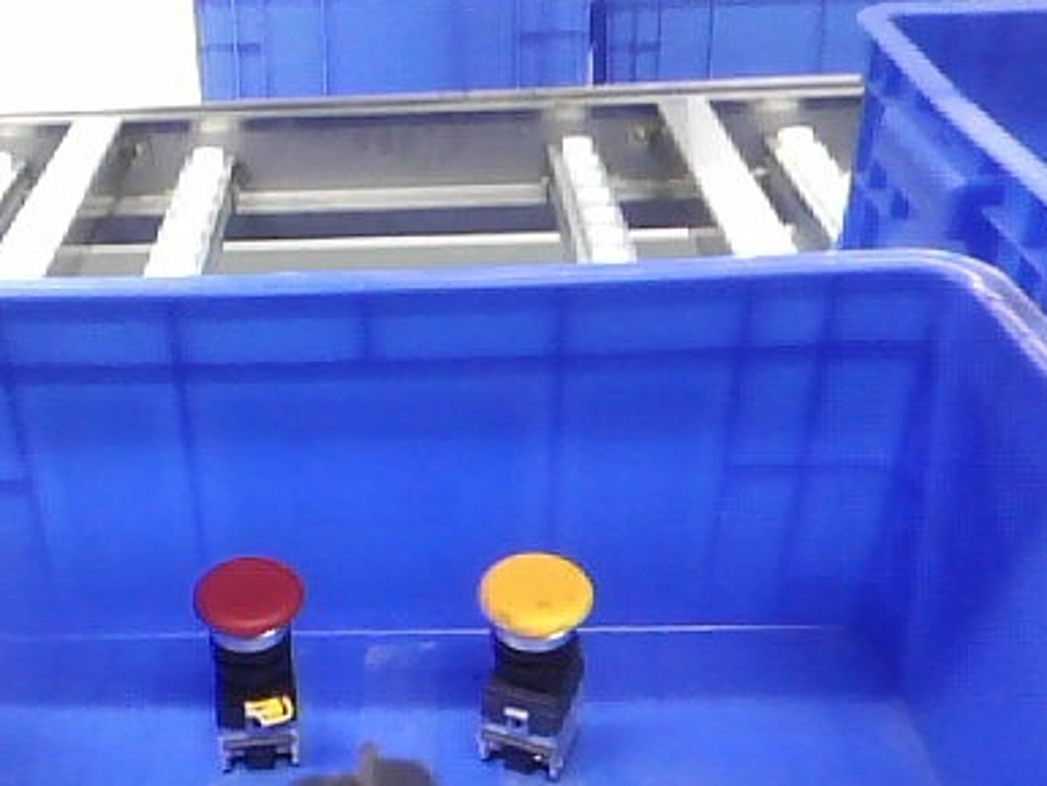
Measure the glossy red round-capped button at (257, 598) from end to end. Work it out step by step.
Actual size ~ 3.8 cm
Endpoints: (194, 598), (303, 598)
Apparent size = 303 - 194 = 109 px
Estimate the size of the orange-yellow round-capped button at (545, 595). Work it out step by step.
Actual size ~ 3.7 cm
Endpoints: (479, 595), (591, 595)
Apparent size = 591 - 479 = 112 px
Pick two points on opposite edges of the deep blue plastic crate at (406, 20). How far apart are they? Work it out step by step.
Actual size ~ 42.3 cm
Endpoints: (199, 33), (588, 17)
Apparent size = sqrt((588 - 199)**2 + (33 - 17)**2) = 389 px
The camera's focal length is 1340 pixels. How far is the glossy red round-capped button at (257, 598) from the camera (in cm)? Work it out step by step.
Distance = focal length * actual size / apparent size = 1340 * 3.8 / 109 = 46.7 cm
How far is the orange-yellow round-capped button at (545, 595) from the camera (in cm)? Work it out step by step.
Distance = focal length * actual size / apparent size = 1340 * 3.7 / 112 = 44.3 cm
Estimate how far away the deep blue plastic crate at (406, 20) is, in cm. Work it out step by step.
Distance = focal length * actual size / apparent size = 1340 * 42.3 / 389 = 145.7 cm
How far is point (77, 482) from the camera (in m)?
0.52
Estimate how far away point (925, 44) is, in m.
0.74
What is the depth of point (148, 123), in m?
1.13
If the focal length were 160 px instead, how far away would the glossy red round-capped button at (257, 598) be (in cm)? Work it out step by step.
Distance = focal length * actual size / apparent size = 160 * 3.8 / 109 = 5.6 cm
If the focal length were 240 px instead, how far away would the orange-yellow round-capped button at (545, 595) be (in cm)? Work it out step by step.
Distance = focal length * actual size / apparent size = 240 * 3.7 / 112 = 7.9 cm
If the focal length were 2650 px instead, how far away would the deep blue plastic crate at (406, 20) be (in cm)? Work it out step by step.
Distance = focal length * actual size / apparent size = 2650 * 42.3 / 389 = 288.2 cm
